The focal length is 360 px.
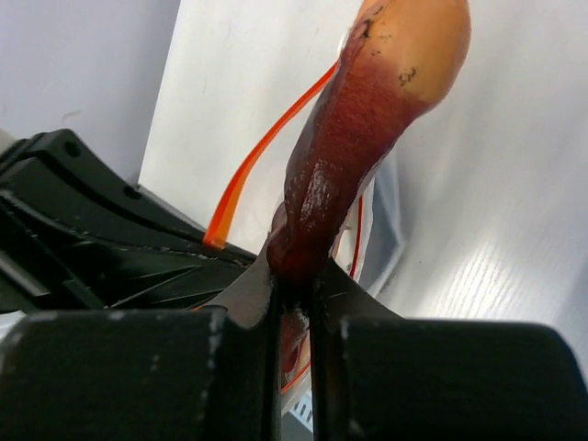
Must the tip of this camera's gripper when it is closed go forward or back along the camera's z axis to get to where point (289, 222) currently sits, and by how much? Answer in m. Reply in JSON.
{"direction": "back", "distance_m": 0.042}

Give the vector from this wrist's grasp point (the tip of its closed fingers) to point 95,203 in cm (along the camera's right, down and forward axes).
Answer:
(-9.7, -2.6, 2.2)

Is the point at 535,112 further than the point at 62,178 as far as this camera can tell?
Yes

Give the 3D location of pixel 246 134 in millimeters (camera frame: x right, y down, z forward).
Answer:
(-77, -132, 538)

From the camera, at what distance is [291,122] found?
1.607 ft

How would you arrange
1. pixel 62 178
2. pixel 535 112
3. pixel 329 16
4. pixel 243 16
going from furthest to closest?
1. pixel 243 16
2. pixel 329 16
3. pixel 535 112
4. pixel 62 178

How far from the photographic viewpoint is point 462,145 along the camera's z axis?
1.189ft

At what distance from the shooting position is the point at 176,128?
64.5cm

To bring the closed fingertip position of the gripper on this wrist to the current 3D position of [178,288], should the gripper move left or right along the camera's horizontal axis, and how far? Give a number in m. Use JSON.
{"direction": "left", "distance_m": 0.064}

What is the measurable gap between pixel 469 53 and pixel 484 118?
0.069 m

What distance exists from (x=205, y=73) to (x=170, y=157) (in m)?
0.163

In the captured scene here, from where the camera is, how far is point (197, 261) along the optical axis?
0.623 feet

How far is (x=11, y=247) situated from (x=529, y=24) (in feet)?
1.412

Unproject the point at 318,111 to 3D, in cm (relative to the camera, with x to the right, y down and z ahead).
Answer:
(0.6, -3.0, 9.8)

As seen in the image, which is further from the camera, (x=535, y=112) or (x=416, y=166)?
(x=416, y=166)

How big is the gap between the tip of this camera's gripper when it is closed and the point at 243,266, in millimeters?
58

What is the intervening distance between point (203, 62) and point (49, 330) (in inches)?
25.60

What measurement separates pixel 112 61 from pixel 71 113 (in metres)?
0.122

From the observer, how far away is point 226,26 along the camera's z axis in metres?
0.574

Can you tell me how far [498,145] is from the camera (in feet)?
1.130

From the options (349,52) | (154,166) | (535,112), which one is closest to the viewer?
(349,52)

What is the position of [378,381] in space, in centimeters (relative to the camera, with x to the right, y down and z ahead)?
(0.8, 1.7, 3.8)

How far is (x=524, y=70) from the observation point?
33.3 cm

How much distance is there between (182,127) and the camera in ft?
2.085

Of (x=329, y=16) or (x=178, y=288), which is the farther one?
(x=329, y=16)

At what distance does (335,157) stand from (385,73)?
0.024 m

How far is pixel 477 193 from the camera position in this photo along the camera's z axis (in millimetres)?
355
